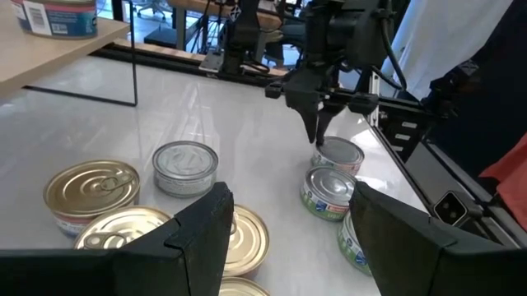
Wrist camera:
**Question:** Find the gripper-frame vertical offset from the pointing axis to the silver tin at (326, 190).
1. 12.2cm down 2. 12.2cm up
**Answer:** 1

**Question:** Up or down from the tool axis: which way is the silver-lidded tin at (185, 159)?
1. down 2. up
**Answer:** 1

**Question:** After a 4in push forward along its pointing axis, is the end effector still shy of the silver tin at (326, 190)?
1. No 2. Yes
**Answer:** 2

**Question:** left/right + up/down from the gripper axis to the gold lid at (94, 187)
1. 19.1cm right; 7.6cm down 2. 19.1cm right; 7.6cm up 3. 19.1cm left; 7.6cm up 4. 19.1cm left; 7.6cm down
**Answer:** 4

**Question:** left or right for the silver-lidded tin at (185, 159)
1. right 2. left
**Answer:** 2

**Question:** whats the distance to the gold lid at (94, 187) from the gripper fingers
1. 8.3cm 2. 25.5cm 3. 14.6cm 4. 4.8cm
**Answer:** 2

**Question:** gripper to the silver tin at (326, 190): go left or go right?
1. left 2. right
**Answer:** 2

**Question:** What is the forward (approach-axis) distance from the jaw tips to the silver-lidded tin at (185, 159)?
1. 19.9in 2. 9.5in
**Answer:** 2

